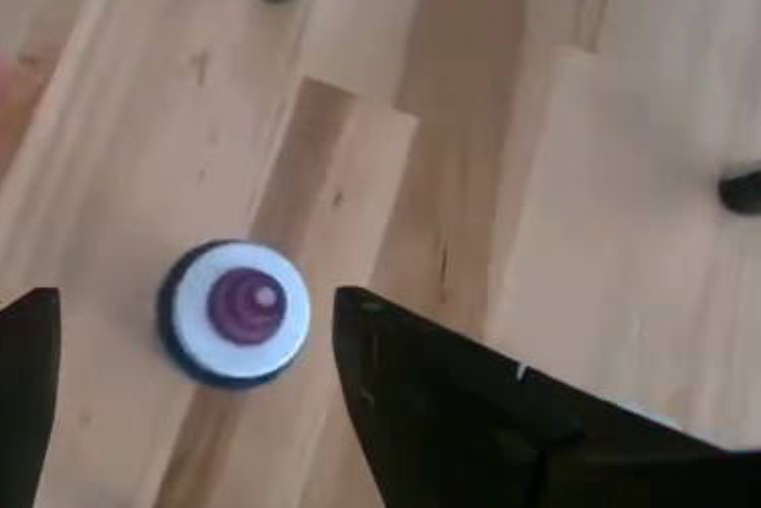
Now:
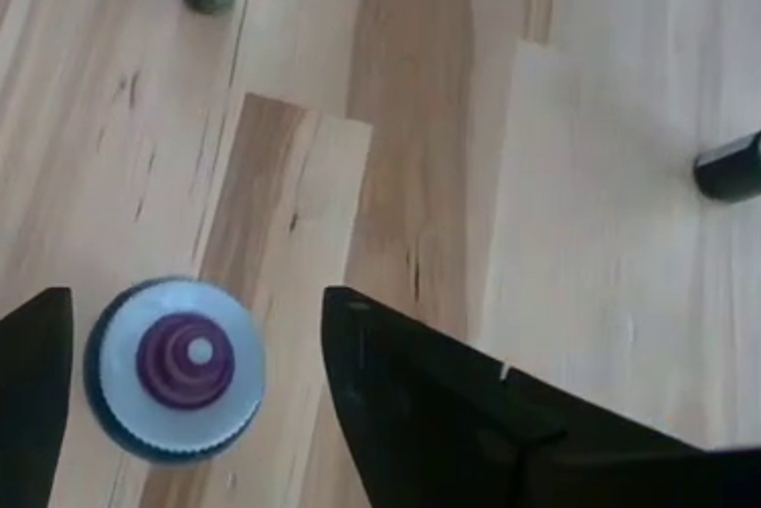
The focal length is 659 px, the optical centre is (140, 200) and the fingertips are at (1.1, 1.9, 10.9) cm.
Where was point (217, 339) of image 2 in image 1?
[277, 289]
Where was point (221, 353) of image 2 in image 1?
[280, 300]
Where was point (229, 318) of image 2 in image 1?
[284, 275]
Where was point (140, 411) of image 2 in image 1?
[206, 344]
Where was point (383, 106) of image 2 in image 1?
[430, 100]
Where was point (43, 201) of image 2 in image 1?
[115, 162]
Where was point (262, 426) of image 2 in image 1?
[297, 372]
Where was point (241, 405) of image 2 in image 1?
[288, 345]
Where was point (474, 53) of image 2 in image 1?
[522, 57]
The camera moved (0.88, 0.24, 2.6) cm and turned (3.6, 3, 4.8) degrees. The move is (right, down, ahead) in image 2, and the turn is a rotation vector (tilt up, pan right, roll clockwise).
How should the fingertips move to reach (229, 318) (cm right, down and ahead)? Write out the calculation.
In image 1: (284, 275)
Lens distortion: small
With the camera's turn undone = (284, 275) rotated by (-3.6, -3, -4.8) degrees = (257, 305)
Shift in x = 257 - 229 = 28 px
Pixels from centre = 257 - 140 = 117 px
Depth = (focal length · move right - pixels from centre · move ahead) / shift = (659 · 0.88 - 117 · 2.6) / 28 = (579.92 - 304.2) / 28 = 275.72 / 28 = 9.8 cm
Right of the camera = (x - centre x) · depth / focal length = (229 - 140) · 9.8 / 659 = 1.3 cm
Down from the camera = (y - centre y) · depth / focal length = (318 - 200) · 9.8 / 659 = 1.8 cm
Offset = (right, down, depth) - fingertips = (1.3, 1.8, 9.8) - (1.1, 1.9, 10.9) = (0.2, -0.1, -1.1) cm
Between the fingers? yes
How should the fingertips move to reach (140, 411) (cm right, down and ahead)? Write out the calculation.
In image 1: (206, 344)
Lens distortion: small
With the camera's turn undone = (206, 344) rotated by (-3.6, -3, -4.8) degrees = (186, 383)
Shift in x = 186 - 140 = 46 px
Pixels from centre = 186 - 140 = 46 px
Depth = (focal length · move right - pixels from centre · move ahead) / shift = (659 · 0.88 - 46 · 2.6) / 46 = (579.92 - 119.6) / 46 = 460.32 / 46 = 10.0 cm
Right of the camera = (x - centre x) · depth / focal length = (140 - 140) · 10.0 / 659 = 0.0 cm
Down from the camera = (y - centre y) · depth / focal length = (411 - 200) · 10.0 / 659 = 3.2 cm
Offset = (right, down, depth) - fingertips = (0.0, 3.2, 10.0) - (1.1, 1.9, 10.9) = (-1.1, 1.3, -0.9) cm
Between the fingers? yes
